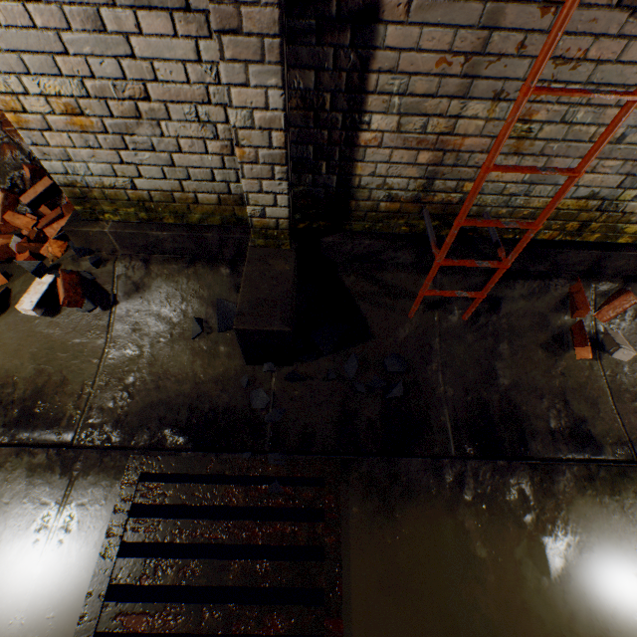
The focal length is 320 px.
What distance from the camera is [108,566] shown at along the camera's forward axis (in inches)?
71.2

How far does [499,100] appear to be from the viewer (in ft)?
5.41

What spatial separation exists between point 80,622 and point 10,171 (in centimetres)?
358

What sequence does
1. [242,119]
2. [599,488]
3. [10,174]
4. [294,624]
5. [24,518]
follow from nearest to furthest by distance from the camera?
[242,119] → [294,624] → [24,518] → [599,488] → [10,174]

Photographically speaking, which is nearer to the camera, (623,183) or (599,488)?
(623,183)

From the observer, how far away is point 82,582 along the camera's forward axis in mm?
1804

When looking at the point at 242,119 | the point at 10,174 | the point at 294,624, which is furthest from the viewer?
the point at 10,174

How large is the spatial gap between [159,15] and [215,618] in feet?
9.75

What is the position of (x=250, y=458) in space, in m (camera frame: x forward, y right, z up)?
(2.14, -0.46, -0.94)

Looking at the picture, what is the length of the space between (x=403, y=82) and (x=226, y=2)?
87 centimetres

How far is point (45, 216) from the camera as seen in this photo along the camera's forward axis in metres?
3.07

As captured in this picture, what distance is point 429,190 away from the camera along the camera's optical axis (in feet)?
6.91

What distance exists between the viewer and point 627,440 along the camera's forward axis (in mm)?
2227

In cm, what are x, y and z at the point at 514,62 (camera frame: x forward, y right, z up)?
(151, 93, 122)

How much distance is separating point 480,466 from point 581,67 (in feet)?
7.68

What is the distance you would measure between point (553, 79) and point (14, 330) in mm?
3754

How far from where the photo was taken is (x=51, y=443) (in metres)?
2.08

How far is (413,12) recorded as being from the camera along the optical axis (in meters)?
1.37

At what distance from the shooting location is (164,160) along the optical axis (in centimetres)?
197

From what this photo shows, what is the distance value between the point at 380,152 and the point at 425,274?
3.31 ft

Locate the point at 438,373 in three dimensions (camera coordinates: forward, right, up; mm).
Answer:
(2393, 901, -415)

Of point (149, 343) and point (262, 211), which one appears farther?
point (149, 343)
